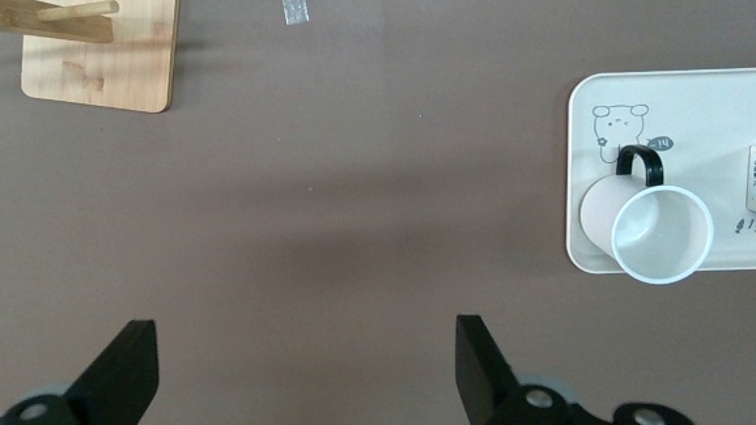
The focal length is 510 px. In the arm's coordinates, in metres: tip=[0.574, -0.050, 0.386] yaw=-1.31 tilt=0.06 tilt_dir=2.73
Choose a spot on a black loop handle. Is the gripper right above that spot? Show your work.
Black loop handle: at (649, 157)
Going straight down, the gripper lands at: (346, 146)
Gap right in the picture: about 0.290 m
Gap up in the picture: about -0.006 m
Picture right, in the arm's axes = (cos(yaw), sin(yaw)) = (cos(-1.31), sin(-1.31)) = (0.258, -0.966)
Picture up, in the arm's axes = (-sin(yaw), cos(yaw)) = (0.966, 0.258)
Move = gap right * picture right + gap up * picture up = 0.290 * (0.258, -0.966) + (-0.006) * (0.966, 0.258) = (0.069, -0.282) m
Target = tip + move = (0.574, -0.050) + (0.069, -0.282) = (0.643, -0.332) m
Distance to move = sqrt(0.069^2 + (-0.282)^2) = 0.290 m
Lined up (within 0.02 m)? 0.290 >= 0.02, so no
